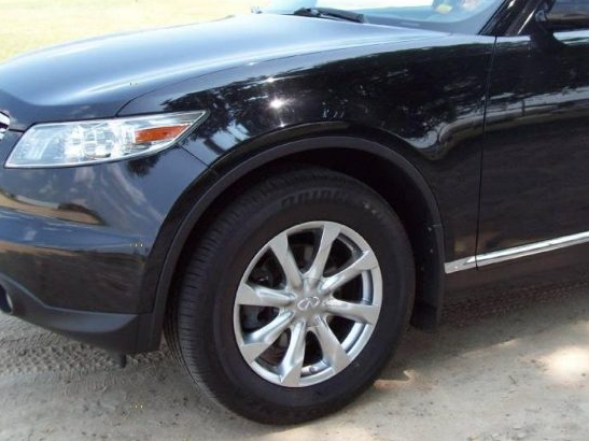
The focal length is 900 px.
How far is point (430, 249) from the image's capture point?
3285mm

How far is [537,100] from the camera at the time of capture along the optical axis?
131 inches

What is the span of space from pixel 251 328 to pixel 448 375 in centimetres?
92

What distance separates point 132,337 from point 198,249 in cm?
34

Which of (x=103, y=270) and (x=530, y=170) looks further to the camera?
(x=530, y=170)

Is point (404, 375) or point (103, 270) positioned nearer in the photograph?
point (103, 270)

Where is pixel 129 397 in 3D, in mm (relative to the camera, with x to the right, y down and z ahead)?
(-615, 662, 3432)

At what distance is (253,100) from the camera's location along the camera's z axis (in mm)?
2876

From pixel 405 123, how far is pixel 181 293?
3.13ft

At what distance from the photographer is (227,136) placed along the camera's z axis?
282cm

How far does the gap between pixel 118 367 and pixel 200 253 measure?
1013mm

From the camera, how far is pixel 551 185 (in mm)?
3436

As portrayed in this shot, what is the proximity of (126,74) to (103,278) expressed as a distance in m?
0.72

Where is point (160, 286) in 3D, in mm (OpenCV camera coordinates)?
(-410, 203, 2808)

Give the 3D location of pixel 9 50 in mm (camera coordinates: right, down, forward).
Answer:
(-4843, -2905, 15493)

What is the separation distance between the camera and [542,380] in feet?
11.4

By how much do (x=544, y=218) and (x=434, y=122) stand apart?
2.22ft

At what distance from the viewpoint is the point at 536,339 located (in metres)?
3.85

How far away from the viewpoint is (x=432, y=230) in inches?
128

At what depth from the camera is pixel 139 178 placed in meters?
2.76

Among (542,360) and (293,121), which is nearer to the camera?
(293,121)
